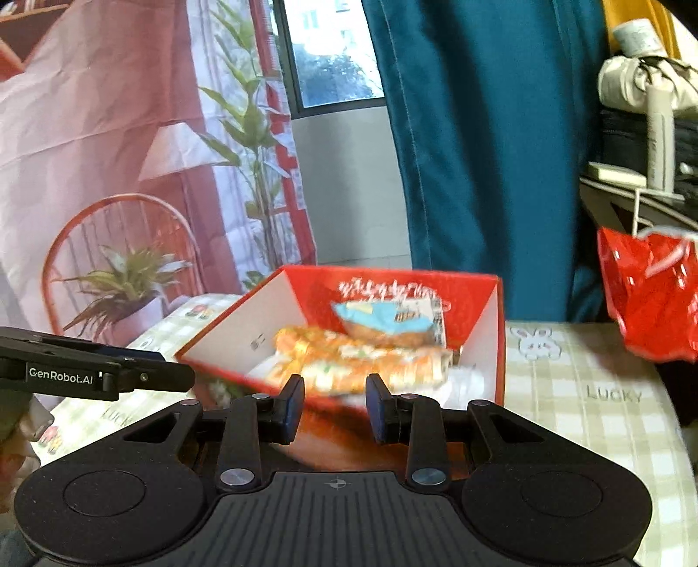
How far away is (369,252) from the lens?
2138 millimetres

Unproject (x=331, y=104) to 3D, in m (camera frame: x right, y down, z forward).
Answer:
(-0.015, -1.268, 1.784)

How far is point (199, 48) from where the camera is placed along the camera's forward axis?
23.61 inches

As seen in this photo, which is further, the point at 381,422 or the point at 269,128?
the point at 269,128

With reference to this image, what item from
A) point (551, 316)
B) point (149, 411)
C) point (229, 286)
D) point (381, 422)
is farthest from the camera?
point (229, 286)

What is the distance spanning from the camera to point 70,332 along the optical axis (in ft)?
1.569

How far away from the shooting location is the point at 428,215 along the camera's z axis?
48.6cm

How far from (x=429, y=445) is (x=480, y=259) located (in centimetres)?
47.9

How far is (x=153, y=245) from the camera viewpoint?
0.633m

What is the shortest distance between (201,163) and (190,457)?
808mm

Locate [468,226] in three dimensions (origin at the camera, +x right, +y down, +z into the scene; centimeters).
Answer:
(20.8, -12.2, 46.6)

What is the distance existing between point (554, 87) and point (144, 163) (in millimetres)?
750

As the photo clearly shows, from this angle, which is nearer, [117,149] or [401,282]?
[401,282]

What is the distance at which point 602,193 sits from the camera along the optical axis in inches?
12.50

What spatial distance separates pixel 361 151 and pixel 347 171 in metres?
0.160

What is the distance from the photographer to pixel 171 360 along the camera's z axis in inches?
20.41

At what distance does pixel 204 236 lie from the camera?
76.4cm

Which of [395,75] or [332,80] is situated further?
[332,80]

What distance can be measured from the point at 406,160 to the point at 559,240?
258 millimetres

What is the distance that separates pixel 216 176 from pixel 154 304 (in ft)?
1.192

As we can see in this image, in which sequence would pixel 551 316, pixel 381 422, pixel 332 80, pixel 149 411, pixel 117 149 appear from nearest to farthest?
pixel 381 422, pixel 149 411, pixel 551 316, pixel 117 149, pixel 332 80

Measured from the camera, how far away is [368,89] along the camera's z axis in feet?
5.679

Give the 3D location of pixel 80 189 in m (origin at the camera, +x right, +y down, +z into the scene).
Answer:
(-0.483, -0.222, 0.453)
